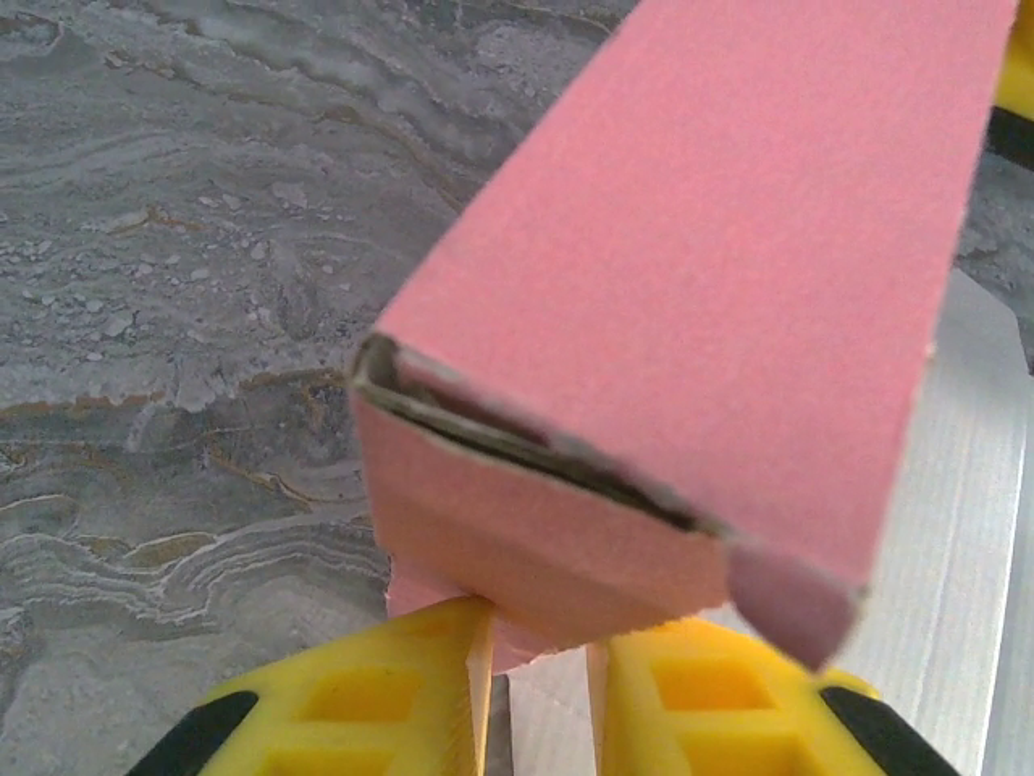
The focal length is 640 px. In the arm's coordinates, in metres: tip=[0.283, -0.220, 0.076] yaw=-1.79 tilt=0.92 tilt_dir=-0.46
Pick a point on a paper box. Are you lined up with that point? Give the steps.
Paper box: at (634, 395)
Going straight down, the gripper lands at: (533, 627)
Offset right in the image ≈ -0.014 m (measured parallel to the ground, though from here the point appears right of the landing spot)
Offset up in the image ≈ 0.008 m
Image right, in the arm's axes = (cos(yaw), sin(yaw)) = (cos(-1.79), sin(-1.79)) = (-0.217, -0.976)
Image up, in the arm's axes = (-sin(yaw), cos(yaw)) = (0.976, -0.217)
Move = offset right × image right + offset up × image up = -0.014 × (-0.217, -0.976) + 0.008 × (0.976, -0.217) = (0.011, 0.012) m
Target = tip + move = (0.283, -0.220) + (0.011, 0.012) = (0.294, -0.208) m
Distance to move = √(0.011² + 0.012²) = 0.016 m
Lined up (within 0.02 m)? 0.016 < 0.02, so yes
